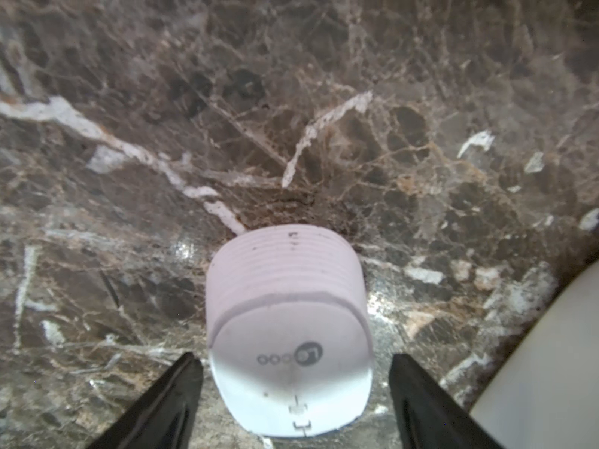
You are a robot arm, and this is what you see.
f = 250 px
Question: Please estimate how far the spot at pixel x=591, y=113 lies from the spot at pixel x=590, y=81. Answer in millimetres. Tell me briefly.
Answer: Estimated: 10mm.

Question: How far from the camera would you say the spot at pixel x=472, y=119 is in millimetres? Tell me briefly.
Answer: Roughly 85mm from the viewpoint.

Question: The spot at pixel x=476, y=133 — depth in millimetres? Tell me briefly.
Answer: 87mm.

